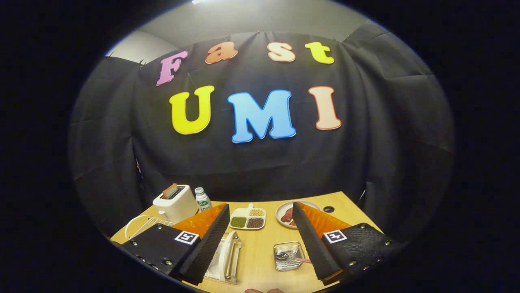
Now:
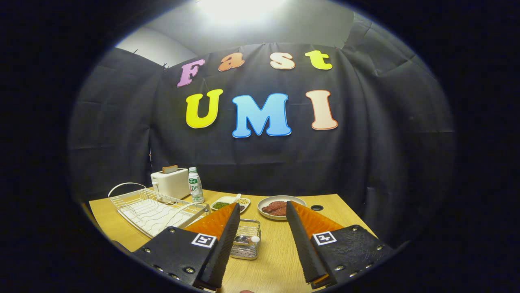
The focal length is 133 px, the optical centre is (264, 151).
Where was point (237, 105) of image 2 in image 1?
[233, 104]
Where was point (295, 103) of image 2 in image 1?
[298, 101]
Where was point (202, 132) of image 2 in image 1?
[194, 138]
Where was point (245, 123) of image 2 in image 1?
[245, 125]
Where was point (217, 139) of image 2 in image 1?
[213, 145]
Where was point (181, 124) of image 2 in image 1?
[168, 130]
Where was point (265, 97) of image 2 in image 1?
[265, 95]
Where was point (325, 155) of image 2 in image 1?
[329, 155]
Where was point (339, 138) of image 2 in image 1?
[342, 136]
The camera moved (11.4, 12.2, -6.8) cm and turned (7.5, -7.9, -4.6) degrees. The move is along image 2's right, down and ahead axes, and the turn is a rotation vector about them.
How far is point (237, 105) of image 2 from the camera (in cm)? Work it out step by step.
Match in image 1: (233, 104)
Lens distortion: too large to triangulate
Depth by eye ≈ 76.9 cm
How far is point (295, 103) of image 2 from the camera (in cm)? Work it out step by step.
Match in image 1: (298, 101)
Lens distortion: too large to triangulate
Depth by eye ≈ 73.2 cm
